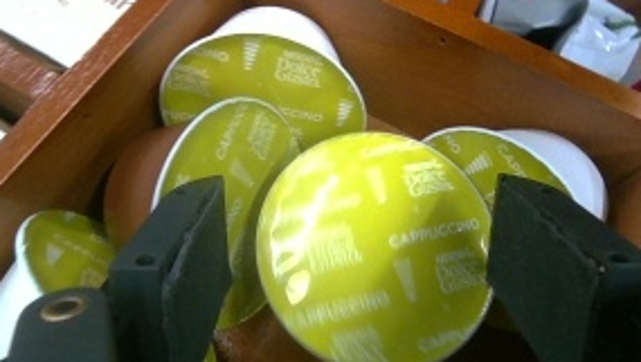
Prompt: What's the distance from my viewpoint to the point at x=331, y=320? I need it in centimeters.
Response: 9.6 cm.

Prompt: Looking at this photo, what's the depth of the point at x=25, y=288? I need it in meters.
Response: 0.088 m.

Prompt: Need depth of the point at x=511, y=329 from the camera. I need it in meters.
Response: 0.128 m.

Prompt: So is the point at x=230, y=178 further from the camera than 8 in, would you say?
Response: No.

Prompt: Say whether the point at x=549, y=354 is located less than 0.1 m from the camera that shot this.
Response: Yes.

